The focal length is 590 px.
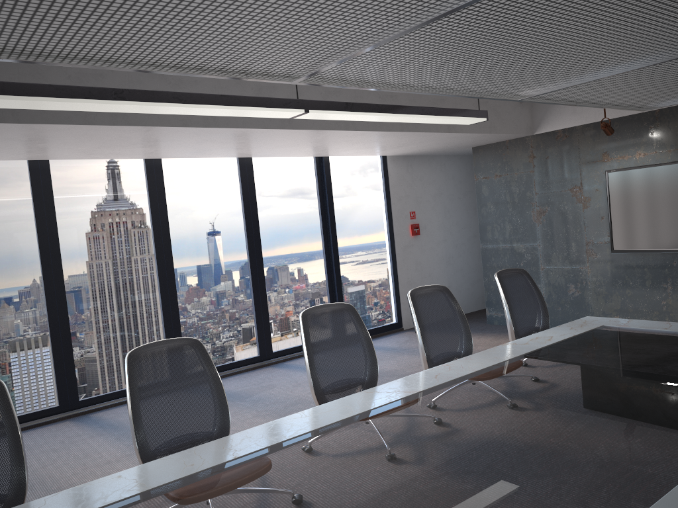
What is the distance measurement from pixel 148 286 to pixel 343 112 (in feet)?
10.9

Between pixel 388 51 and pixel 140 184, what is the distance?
4730mm

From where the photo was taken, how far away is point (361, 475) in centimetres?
213

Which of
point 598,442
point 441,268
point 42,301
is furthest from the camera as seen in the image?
point 441,268

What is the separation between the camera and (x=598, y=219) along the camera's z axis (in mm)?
6977

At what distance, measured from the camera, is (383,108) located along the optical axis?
4522 mm

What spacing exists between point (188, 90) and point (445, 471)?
3670 mm

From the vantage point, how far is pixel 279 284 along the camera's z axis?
745 centimetres

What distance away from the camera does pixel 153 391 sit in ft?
9.15

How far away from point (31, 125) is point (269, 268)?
12.2ft

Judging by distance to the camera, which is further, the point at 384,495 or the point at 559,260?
the point at 559,260

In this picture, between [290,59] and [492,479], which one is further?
[290,59]

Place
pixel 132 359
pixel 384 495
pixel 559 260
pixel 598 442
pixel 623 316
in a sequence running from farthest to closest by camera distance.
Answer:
pixel 559 260, pixel 623 316, pixel 132 359, pixel 598 442, pixel 384 495

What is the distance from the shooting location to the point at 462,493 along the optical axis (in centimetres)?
192

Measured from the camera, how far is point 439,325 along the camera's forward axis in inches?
157

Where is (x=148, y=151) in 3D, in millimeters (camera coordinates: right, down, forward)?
(-1861, -1000, 5741)

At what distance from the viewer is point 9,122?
3.90 meters

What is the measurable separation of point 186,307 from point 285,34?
5152 millimetres

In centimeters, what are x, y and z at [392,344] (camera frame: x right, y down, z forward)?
(70, 119, 774)

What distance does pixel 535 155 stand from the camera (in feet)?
24.8

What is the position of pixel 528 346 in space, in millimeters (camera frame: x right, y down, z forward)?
(1228, 598, 3801)

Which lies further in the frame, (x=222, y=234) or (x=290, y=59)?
(x=222, y=234)

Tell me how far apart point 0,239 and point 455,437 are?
16.2 ft
